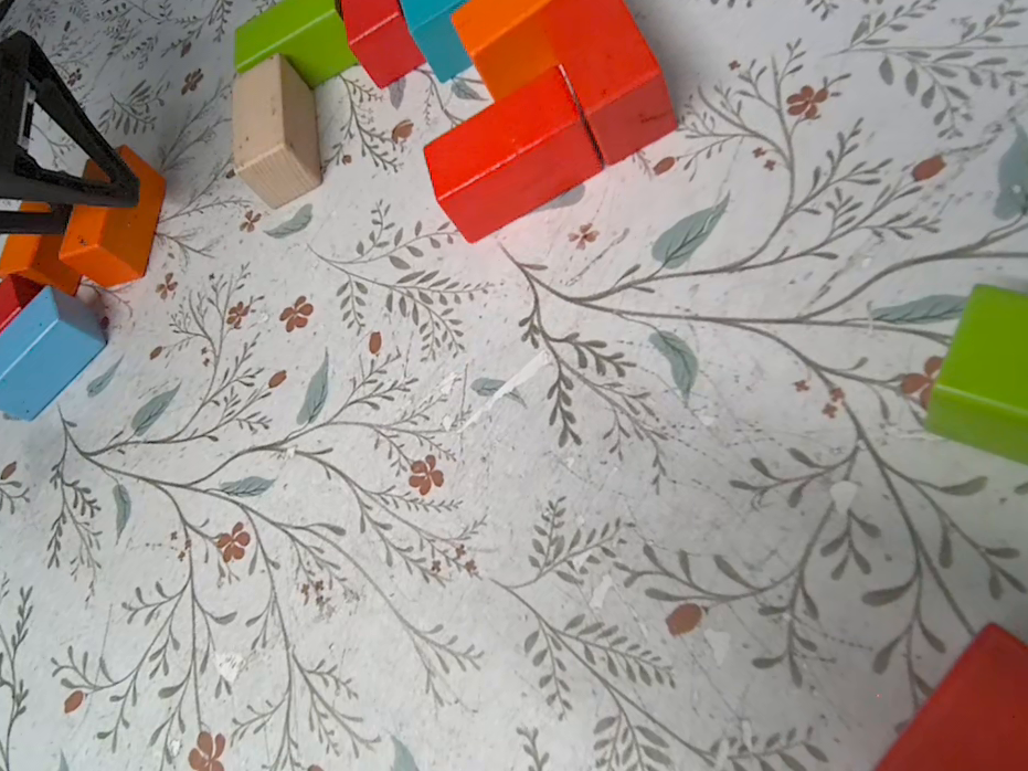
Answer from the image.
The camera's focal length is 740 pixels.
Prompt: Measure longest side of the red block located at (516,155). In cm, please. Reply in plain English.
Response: Physically, the red block located at (516,155) is about 5.9cm in length.

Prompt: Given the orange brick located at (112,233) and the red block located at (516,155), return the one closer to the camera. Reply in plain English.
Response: Comparing how far the orange brick located at (112,233) and the red block located at (516,155) are from the camera, the nearer is the red block.

